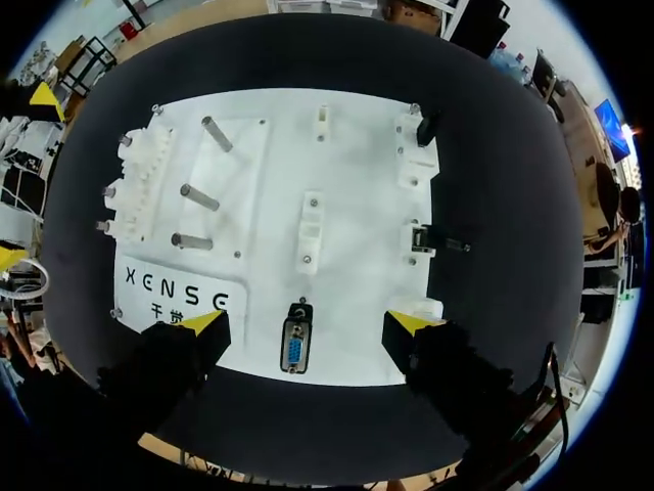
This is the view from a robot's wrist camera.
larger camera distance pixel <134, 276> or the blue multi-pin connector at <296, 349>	pixel <134, 276>
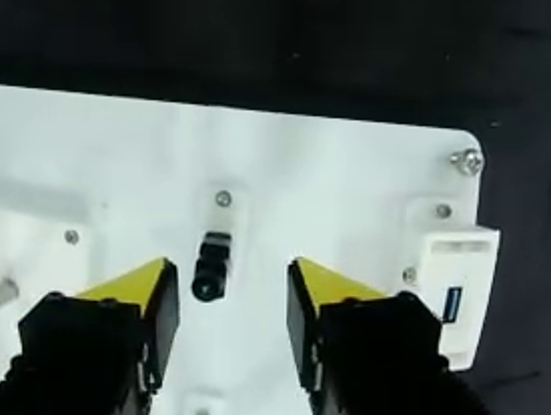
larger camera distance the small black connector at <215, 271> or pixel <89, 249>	pixel <89, 249>
